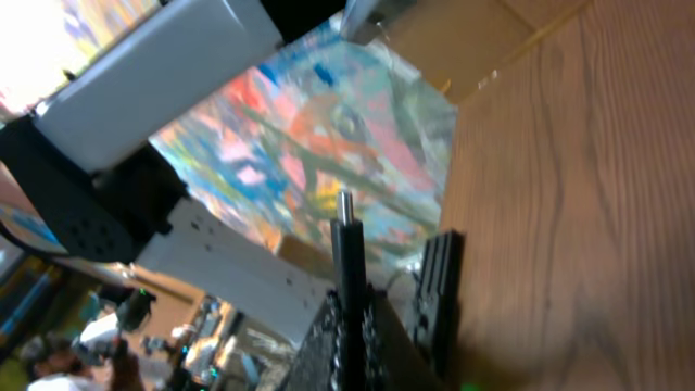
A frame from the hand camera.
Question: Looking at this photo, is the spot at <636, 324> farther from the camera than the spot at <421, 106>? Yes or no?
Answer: no

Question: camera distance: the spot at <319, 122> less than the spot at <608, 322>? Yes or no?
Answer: no

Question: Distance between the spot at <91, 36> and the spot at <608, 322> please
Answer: It's about 1244 mm.

